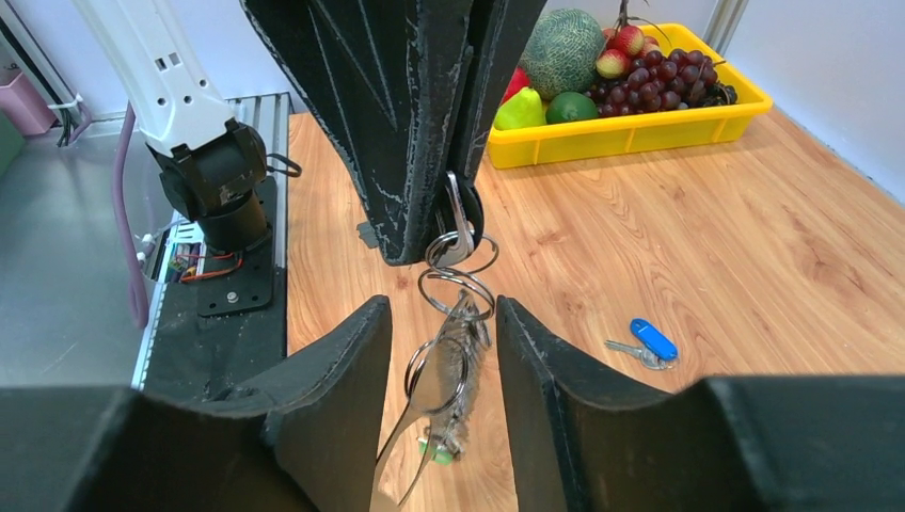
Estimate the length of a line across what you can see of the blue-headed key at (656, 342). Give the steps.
Actual size ≈ 4.7 cm
Opposite edges: (632, 322), (674, 357)
Size in pixels = √((674 - 632)² + (357 - 322)²) = 55 px
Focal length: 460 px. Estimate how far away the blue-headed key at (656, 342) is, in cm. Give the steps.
Distance = focal length × actual size / size in pixels = 460 × 4.7 / 55 = 39.3 cm
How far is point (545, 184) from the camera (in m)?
0.568
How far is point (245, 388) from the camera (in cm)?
7.9
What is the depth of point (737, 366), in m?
0.404
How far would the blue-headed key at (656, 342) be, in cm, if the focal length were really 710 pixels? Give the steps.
Distance = focal length × actual size / size in pixels = 710 × 4.7 / 55 = 60.7 cm
